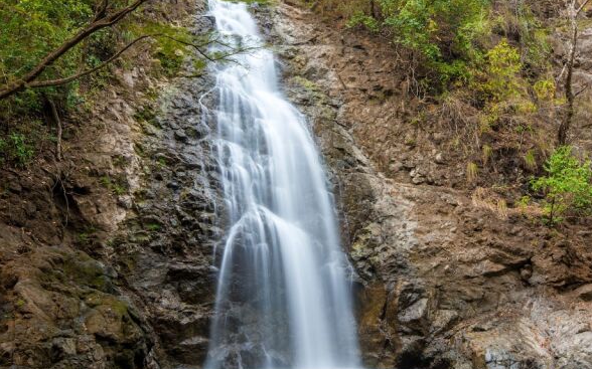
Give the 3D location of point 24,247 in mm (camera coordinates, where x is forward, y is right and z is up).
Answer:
(6644, -3801, -888)

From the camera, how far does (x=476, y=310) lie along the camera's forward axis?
9.44 meters

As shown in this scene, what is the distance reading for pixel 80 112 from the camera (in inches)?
381

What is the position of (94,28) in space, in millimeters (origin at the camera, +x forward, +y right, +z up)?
(6150, -2623, 2028)

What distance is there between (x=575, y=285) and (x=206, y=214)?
757cm

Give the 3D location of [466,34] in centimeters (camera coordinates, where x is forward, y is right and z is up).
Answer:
(1401, 499, 439)

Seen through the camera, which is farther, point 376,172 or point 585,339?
point 376,172

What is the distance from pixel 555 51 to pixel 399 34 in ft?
19.9

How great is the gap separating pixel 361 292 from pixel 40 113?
7230 mm

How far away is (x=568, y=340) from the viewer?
337 inches

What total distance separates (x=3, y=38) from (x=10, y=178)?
2.18 metres

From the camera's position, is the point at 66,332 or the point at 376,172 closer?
the point at 66,332

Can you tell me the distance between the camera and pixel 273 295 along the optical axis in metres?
9.43

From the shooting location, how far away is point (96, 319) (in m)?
6.15

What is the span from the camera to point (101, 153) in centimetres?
941

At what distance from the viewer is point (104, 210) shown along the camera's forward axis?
872 cm

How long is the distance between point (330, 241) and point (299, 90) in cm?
576

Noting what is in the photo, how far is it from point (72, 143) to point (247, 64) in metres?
6.60

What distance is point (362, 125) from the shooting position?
1352 cm

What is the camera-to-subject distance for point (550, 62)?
52.2 ft

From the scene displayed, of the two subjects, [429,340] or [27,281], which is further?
[429,340]

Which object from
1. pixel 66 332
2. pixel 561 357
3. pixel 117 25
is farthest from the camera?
pixel 117 25

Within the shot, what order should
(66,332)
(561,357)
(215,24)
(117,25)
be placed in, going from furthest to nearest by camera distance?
(215,24) > (117,25) > (561,357) > (66,332)
